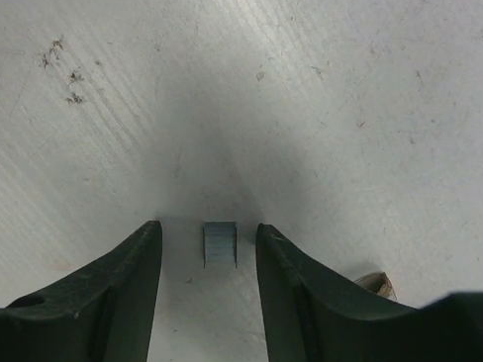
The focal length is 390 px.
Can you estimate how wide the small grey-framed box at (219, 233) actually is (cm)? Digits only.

1.2

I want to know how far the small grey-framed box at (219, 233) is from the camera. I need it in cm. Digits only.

14.8

